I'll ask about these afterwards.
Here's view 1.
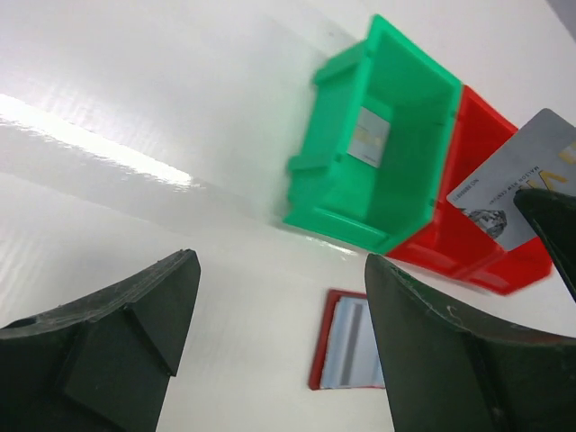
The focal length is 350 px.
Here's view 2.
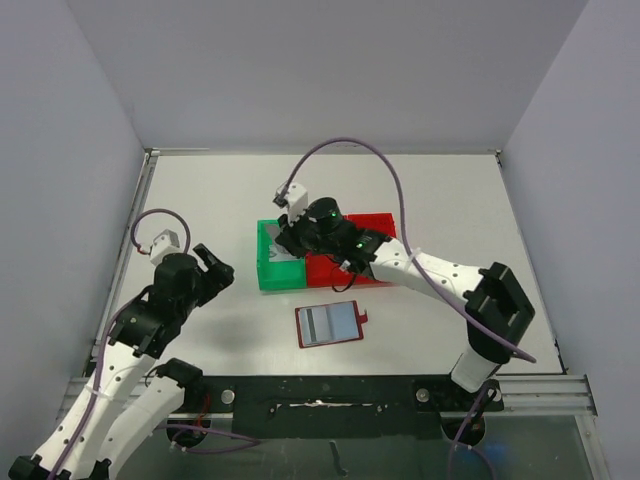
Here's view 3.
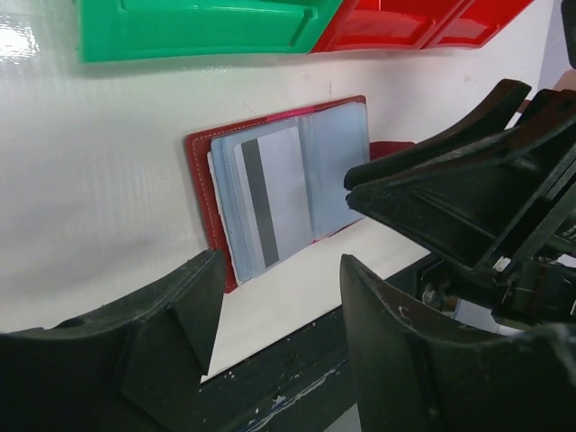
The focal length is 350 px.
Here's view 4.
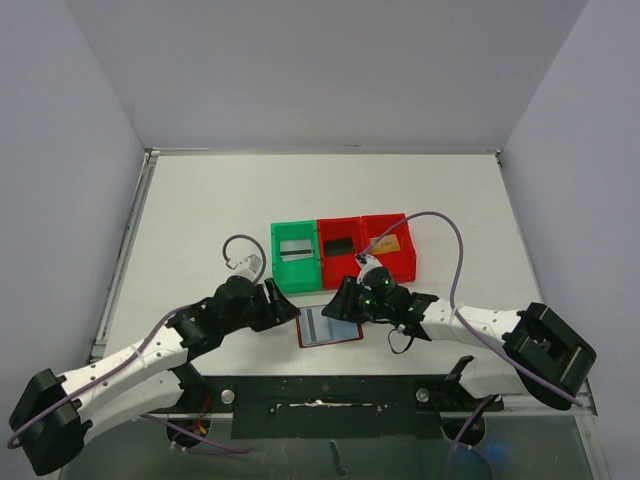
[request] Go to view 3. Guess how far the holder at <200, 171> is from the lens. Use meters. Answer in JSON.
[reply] {"answer_m": 0.20}
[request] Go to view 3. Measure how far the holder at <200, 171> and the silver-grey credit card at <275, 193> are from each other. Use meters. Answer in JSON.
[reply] {"answer_m": 0.06}
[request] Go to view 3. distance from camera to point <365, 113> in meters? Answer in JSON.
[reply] {"answer_m": 0.29}
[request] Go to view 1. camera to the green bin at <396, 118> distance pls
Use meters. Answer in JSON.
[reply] {"answer_m": 0.38}
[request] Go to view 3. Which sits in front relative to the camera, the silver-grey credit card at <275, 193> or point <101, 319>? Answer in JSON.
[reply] {"answer": "point <101, 319>"}
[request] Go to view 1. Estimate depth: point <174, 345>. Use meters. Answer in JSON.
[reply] {"answer_m": 0.12}
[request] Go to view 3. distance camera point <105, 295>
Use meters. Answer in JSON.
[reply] {"answer_m": 0.19}
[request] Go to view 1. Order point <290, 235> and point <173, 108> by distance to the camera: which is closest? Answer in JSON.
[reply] {"answer": "point <173, 108>"}
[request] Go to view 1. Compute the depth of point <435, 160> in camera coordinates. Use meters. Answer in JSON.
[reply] {"answer_m": 0.32}
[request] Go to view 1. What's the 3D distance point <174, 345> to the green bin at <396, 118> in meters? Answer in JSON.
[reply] {"answer_m": 0.34}
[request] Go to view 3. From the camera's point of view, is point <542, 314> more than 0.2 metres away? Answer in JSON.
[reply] {"answer": true}
